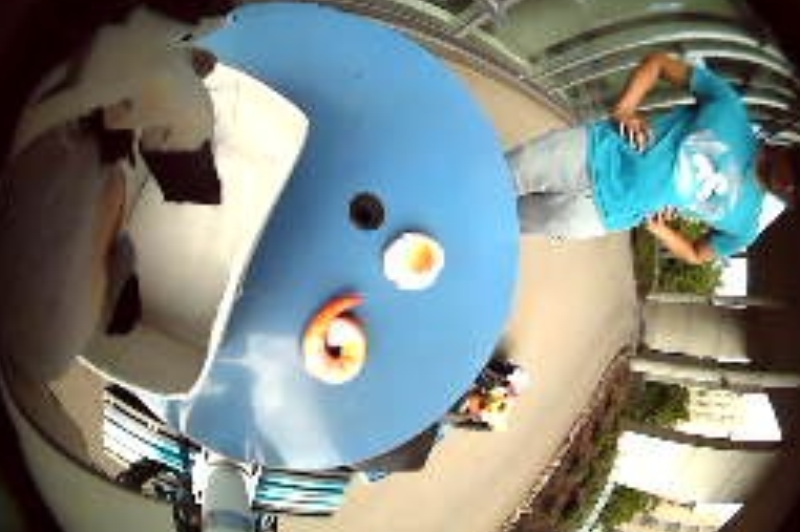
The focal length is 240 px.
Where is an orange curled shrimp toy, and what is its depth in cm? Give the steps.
Position in the image: (335, 335)
Edges: (303, 338), (363, 338)
Size in the image = 363 - 303 = 60 px
Real size ≈ 9.8 cm
Depth = focal length × real size / size in the image = 240 × 9.8 / 60 = 39.2 cm
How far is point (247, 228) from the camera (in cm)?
30.8
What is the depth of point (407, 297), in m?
0.49
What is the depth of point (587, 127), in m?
0.53
